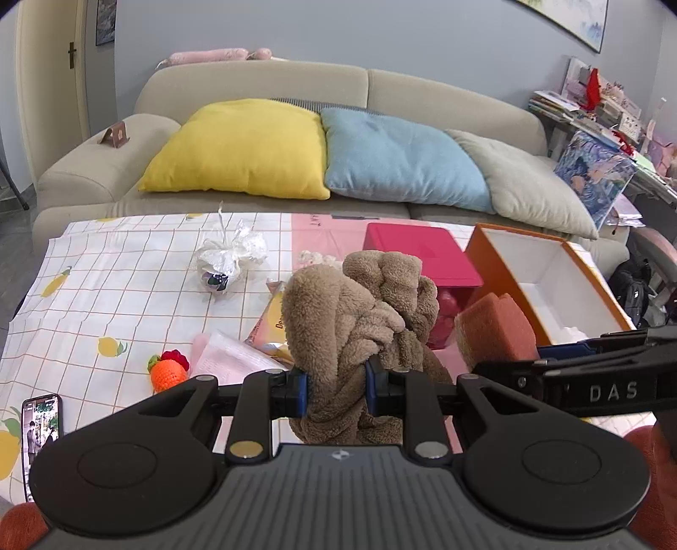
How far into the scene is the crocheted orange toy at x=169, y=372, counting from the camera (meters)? approximately 0.291 meters
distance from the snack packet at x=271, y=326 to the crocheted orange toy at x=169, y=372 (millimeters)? approximately 131 millimeters
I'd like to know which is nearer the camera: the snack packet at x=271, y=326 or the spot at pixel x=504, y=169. the snack packet at x=271, y=326
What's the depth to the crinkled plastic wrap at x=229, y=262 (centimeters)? approximately 41.3 centimeters
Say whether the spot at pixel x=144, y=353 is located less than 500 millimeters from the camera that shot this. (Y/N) Y
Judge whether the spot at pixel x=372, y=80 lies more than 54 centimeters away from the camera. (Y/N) Y
